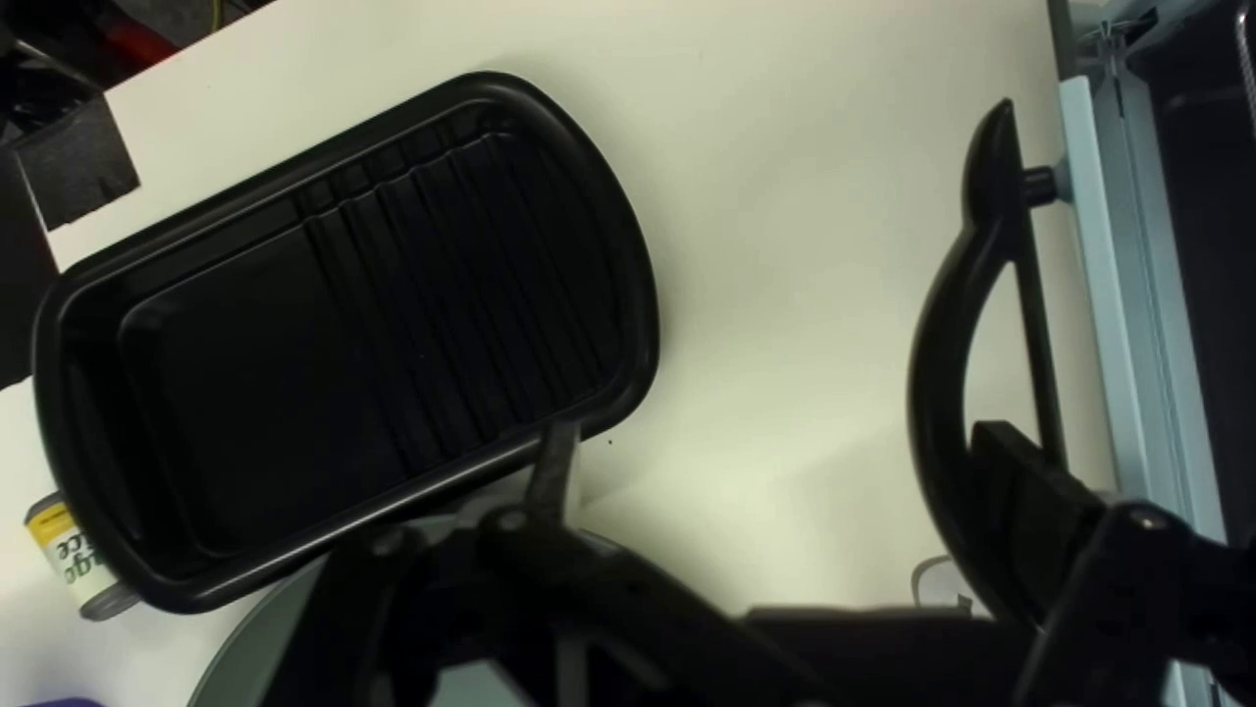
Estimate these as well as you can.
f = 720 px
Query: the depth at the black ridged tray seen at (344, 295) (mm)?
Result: Roughly 318 mm from the viewpoint.
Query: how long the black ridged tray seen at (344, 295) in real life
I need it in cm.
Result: Around 26.1 cm long.
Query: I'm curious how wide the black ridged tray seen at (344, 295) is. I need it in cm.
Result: 15.0 cm wide.
